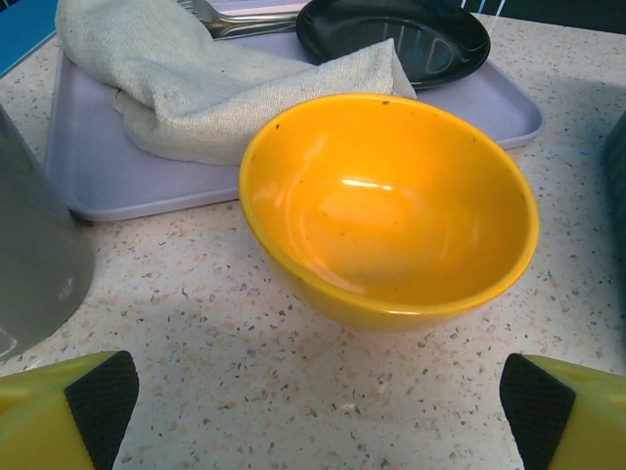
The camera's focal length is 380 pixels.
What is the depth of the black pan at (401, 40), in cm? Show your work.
Physical span ≈ 14.4 cm
Edge pixels: (301, 44), (490, 44)
Span in the image = 490 - 301 = 189 px
Depth = focal length × physical span / span in the image = 380 × 14.4 / 189 = 29.0 cm
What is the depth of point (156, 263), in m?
0.181
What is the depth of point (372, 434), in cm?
14.3
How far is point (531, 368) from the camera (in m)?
0.080
